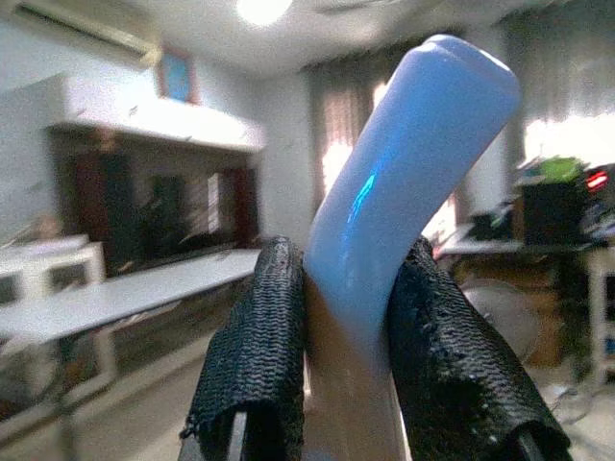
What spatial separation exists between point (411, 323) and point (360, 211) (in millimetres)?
23

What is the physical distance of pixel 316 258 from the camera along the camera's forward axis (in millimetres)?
80

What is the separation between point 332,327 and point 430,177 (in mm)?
36

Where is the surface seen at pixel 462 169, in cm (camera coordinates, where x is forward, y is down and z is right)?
(7.9, -1.2, 3.1)

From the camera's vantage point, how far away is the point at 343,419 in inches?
3.32

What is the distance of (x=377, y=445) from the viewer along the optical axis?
3.43 inches

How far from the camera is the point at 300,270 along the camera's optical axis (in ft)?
0.270

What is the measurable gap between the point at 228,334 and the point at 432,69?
0.202 ft

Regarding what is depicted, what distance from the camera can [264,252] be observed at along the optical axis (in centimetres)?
9.5

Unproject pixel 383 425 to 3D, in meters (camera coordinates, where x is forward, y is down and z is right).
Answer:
(0.086, 0.045, 0.017)

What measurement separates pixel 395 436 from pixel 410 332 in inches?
1.47

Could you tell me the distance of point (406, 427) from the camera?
0.219 ft

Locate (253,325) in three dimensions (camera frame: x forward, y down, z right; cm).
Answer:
(6.2, 1.6, -0.9)

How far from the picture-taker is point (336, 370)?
0.263ft

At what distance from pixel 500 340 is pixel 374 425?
0.038 meters

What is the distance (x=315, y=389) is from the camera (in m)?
0.084

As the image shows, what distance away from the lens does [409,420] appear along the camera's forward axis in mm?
64
